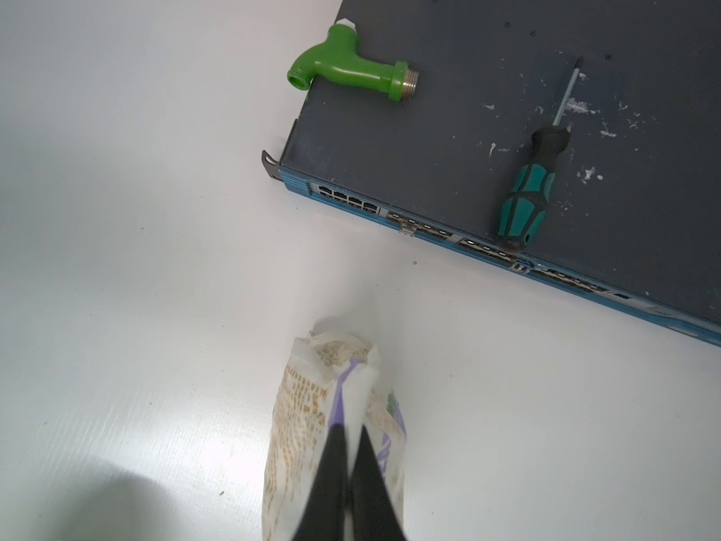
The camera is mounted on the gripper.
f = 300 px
Could you estimate how far point (532, 485) is from the camera?
Answer:
27.3 centimeters.
How far is point (208, 39) from where the picture was taken?
Answer:
31.2 centimeters.
Is the camera closer to point (100, 327) than to point (292, 24)?
Answer:
Yes.
